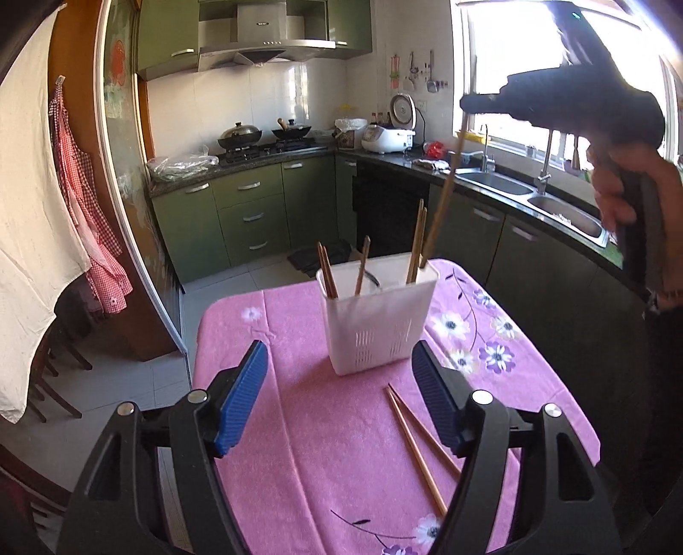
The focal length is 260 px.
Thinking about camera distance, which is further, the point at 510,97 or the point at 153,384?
the point at 153,384

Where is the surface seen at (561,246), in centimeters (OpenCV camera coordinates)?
(73.7, -11.0, 63.0)

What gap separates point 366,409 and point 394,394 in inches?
1.87

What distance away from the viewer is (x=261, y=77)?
1583mm

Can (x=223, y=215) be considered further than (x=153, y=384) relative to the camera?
Yes

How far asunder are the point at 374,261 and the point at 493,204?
77.9cm

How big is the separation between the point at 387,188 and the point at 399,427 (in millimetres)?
1282

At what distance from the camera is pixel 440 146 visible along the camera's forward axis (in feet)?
4.69

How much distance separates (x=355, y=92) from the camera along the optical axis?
6.244ft

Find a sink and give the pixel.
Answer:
(559, 214)

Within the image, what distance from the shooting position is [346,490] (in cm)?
23.7

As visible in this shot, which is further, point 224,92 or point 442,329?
point 224,92

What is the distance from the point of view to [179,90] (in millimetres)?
1318

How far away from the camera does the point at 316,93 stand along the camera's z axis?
1.88 m

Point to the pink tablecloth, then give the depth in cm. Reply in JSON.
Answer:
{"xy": [324, 444], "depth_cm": 29.0}

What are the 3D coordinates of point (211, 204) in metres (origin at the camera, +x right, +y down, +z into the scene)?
(-0.813, -0.480, 1.483)

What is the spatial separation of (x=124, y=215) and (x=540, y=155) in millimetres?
2075

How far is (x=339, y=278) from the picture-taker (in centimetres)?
33.2

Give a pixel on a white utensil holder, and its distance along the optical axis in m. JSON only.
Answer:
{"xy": [375, 320], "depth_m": 0.316}

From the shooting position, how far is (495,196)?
838 millimetres
